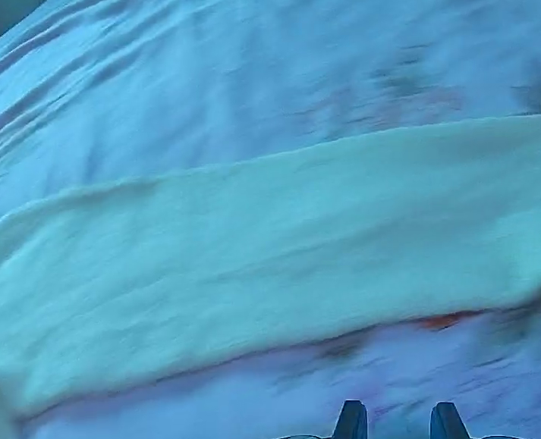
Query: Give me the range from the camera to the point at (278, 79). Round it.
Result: About 14 inches.
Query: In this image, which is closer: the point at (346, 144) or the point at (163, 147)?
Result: The point at (346, 144) is closer to the camera.
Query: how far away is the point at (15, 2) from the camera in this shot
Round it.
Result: Approximately 64 inches.
